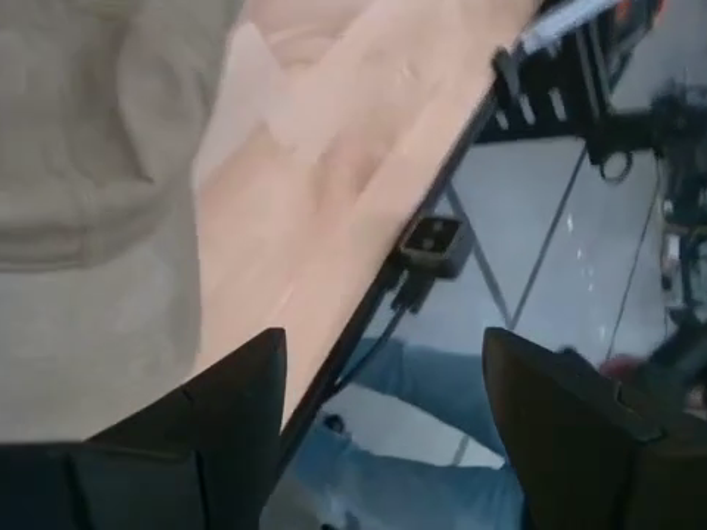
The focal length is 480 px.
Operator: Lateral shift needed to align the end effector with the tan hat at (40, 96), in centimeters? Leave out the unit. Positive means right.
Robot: -11.6
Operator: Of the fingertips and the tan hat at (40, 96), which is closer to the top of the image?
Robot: the tan hat at (40, 96)
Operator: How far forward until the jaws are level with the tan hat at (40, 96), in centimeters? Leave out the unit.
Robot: 7.8
